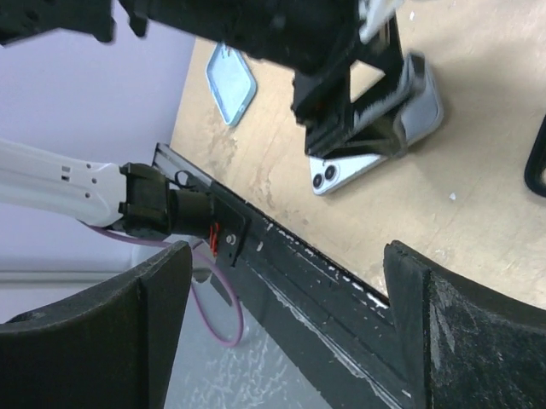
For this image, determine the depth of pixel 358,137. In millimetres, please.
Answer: Estimated at 250mm.
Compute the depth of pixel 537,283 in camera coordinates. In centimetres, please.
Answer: Its depth is about 21.8cm.
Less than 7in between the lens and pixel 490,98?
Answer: no
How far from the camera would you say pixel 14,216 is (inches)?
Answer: I'd estimate 26.5in.
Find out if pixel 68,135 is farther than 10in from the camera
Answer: yes
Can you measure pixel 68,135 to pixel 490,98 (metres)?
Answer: Roughly 0.667m.
